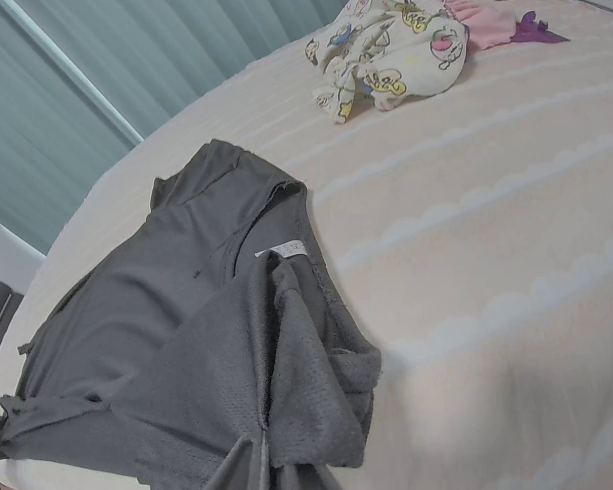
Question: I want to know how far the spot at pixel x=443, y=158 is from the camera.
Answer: around 8.0 inches

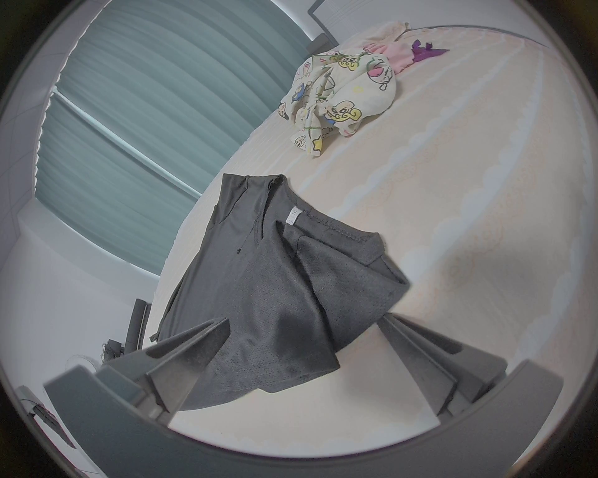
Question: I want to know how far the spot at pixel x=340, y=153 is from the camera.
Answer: around 7.0 inches

